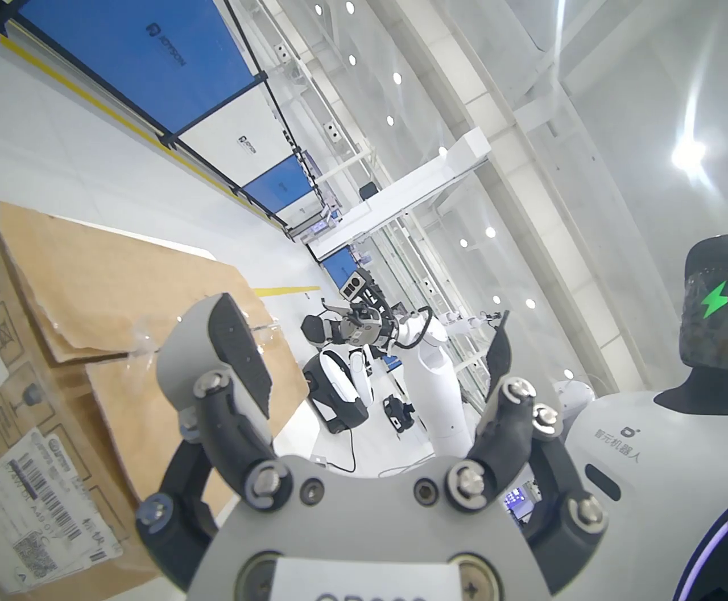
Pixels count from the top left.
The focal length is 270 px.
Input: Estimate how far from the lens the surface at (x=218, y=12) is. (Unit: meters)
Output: 1.693 m or so.
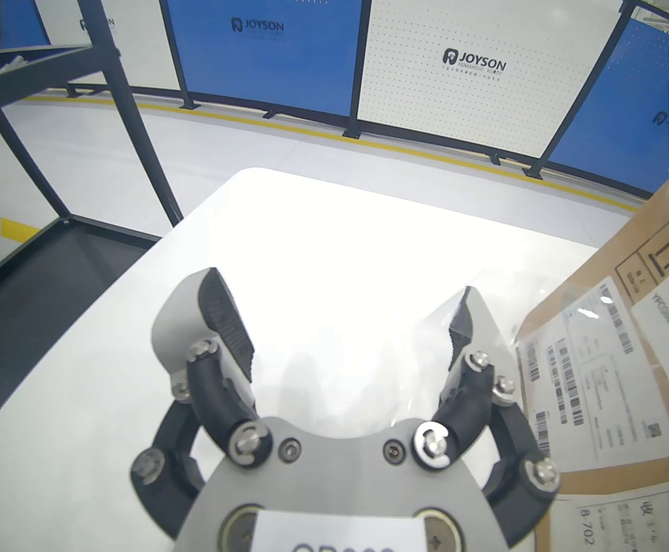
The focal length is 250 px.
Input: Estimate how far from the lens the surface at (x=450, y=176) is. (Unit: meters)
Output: 1.741 m or so.
